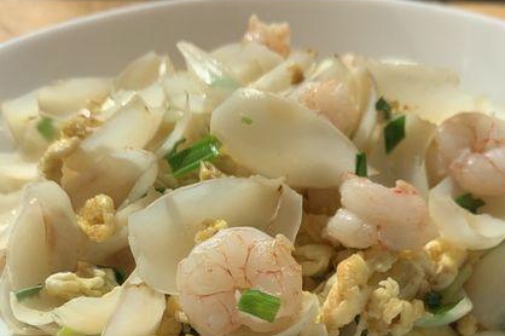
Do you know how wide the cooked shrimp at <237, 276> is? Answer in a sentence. Side to side, the width of the cooked shrimp at <237, 276> is about 1.2 inches.
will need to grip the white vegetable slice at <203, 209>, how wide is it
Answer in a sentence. The white vegetable slice at <203, 209> has a width of 1.1 inches.
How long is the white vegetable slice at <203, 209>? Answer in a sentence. Tip to tip, the white vegetable slice at <203, 209> measures about 1.7 inches.
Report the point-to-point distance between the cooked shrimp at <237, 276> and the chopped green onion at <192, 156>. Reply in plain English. Straight-line distance, the cooked shrimp at <237, 276> to the chopped green onion at <192, 156>: 2.0 inches.
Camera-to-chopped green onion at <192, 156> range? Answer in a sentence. The chopped green onion at <192, 156> has a depth from the camera of 13.6 inches.
